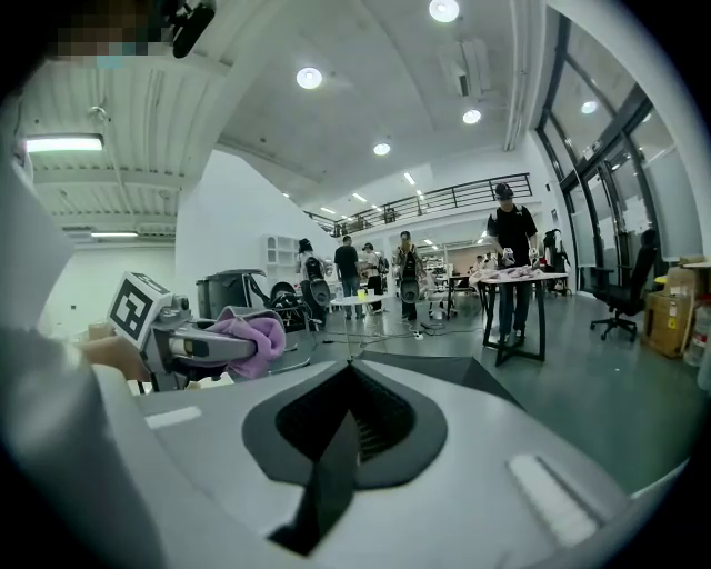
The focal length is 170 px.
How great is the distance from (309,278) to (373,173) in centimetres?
582.9

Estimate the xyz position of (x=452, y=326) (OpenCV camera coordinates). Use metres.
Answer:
(1.567, 0.741, 2.326)

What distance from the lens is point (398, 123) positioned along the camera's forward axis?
4.265 metres

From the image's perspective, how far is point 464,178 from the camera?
4656 mm

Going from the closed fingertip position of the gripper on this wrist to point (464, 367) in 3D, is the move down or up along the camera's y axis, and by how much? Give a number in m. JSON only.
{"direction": "down", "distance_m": 0.214}

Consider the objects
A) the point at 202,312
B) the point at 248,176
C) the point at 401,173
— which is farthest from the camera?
the point at 401,173

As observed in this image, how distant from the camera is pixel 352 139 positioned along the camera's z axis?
5.049 meters

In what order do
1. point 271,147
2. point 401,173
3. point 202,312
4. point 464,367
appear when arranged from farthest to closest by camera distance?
point 401,173 > point 271,147 > point 202,312 > point 464,367

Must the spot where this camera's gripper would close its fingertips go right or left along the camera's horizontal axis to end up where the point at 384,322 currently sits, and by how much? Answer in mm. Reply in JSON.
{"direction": "right", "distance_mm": 639}

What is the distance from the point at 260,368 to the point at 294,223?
173.23 inches

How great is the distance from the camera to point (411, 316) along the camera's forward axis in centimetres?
312.7

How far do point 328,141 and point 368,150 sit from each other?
1.565 meters

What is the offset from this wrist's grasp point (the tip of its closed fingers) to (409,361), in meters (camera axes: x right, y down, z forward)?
(0.203, 0.228, 0.411)

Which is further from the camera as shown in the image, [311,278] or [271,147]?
[271,147]

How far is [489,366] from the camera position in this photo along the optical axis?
1.132 metres

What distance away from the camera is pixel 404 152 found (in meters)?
5.388

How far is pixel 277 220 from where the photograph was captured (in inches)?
142.45

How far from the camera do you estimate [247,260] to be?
291.7 cm

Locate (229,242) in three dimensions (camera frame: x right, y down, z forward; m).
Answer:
(-2.171, -0.632, 2.597)

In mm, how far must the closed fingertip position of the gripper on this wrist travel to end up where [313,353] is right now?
2089

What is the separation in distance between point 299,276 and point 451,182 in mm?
5963

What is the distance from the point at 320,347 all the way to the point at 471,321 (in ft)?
7.763

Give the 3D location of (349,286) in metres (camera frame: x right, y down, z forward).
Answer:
(-0.041, 0.169, 3.614)

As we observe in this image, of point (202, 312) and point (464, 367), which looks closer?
point (464, 367)

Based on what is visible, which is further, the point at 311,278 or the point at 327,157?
the point at 327,157

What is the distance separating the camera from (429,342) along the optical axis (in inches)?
74.85

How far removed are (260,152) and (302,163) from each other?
182.5cm
